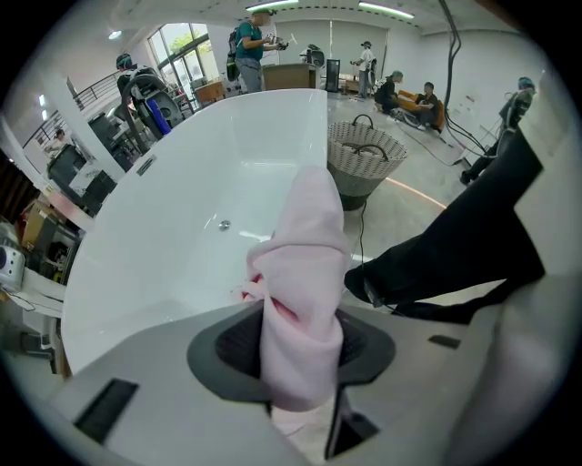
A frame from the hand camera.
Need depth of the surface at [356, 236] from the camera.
76.5 centimeters
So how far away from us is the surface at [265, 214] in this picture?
75.3 centimeters
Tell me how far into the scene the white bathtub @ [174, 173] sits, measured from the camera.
50.6 centimeters
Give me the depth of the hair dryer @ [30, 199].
hair dryer not found
